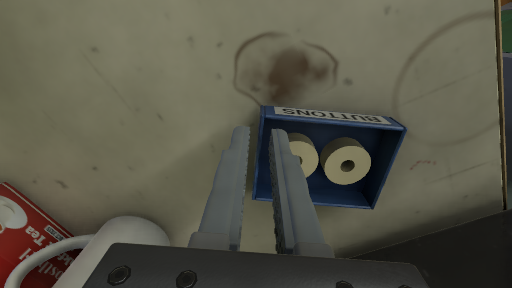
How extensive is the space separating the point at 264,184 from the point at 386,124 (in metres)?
0.115

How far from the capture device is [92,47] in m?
0.170

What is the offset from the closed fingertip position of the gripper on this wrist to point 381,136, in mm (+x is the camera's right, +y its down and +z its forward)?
(105, -2, 28)

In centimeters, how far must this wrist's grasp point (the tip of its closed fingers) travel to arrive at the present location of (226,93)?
4.7

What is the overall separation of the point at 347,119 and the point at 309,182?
0.074m

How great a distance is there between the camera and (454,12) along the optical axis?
157 millimetres

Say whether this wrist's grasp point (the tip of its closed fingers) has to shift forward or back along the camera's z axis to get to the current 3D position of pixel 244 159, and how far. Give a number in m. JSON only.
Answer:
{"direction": "back", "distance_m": 0.045}

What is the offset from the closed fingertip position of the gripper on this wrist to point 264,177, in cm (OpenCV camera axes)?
(0.5, 3.6, 4.9)

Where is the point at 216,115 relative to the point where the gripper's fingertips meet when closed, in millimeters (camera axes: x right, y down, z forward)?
(-36, -19, 24)

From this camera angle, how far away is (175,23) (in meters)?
0.162

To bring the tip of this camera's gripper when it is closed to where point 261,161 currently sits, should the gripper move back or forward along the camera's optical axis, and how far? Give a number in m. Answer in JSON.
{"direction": "forward", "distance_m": 0.041}

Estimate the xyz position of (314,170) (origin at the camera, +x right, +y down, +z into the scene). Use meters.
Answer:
(0.049, 0.022, 0.194)

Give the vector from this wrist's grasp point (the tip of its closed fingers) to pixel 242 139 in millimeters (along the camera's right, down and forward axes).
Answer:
(-11, 2, -25)

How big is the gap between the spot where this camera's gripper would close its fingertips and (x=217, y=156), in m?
0.059

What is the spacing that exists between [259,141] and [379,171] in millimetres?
108

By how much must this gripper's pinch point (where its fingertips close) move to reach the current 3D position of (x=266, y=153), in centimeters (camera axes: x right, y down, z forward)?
(0.7, 1.3, 3.7)

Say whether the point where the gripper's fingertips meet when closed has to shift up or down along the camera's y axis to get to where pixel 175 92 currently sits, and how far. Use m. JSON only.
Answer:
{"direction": "up", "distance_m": 0.037}

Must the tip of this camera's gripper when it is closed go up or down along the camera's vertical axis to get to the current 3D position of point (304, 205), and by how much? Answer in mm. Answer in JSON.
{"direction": "down", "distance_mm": 29}

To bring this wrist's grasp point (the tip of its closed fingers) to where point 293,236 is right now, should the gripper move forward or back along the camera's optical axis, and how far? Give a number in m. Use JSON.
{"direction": "back", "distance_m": 0.088}

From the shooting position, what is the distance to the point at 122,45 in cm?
16.9
